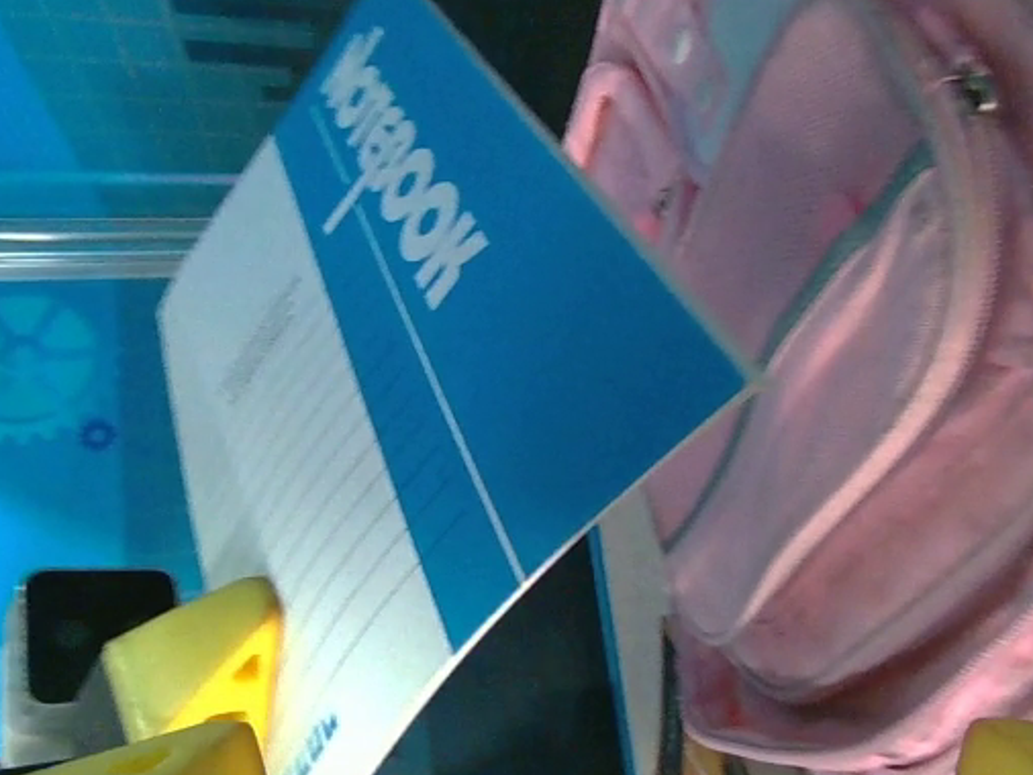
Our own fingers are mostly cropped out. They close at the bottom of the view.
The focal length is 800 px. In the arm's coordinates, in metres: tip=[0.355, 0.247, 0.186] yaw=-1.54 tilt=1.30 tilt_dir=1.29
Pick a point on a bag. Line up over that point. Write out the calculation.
Bag: at (950, 194)
Going straight down, the gripper lands: right of the image
Offset right in the image ≈ -0.072 m
Offset up in the image ≈ 0.079 m
Image right, in the arm's axes = (cos(yaw), sin(yaw)) = (cos(-1.54), sin(-1.54)) = (0.031, -1.000)
Image up, in the arm's axes = (-sin(yaw), cos(yaw)) = (1.000, 0.031)
Move = offset right * image right + offset up * image up = -0.072 * (0.031, -1.000) + 0.079 * (1.000, 0.031) = (0.077, 0.074) m
Target = tip + move = (0.355, 0.247) + (0.077, 0.074) = (0.432, 0.321) m
Distance to move = sqrt(0.077^2 + 0.074^2) = 0.107 m
Lined up already (within 0.02 m)? 0.107 >= 0.02, so no
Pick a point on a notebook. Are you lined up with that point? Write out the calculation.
Notebook: at (427, 362)
Going straight down, the gripper lands: right of the image
Offset right in the image ≈ -0.074 m
Offset up in the image ≈ 0.045 m
Image right, in the arm's axes = (cos(yaw), sin(yaw)) = (cos(-1.54), sin(-1.54)) = (0.031, -1.000)
Image up, in the arm's axes = (-sin(yaw), cos(yaw)) = (1.000, 0.031)
Move = offset right * image right + offset up * image up = -0.074 * (0.031, -1.000) + 0.045 * (1.000, 0.031) = (0.043, 0.075) m
Target = tip + move = (0.355, 0.247) + (0.043, 0.075) = (0.398, 0.322) m
Distance to move = sqrt(0.043^2 + 0.075^2) = 0.086 m
Lined up (within 0.02 m)? 0.086 >= 0.02, so no
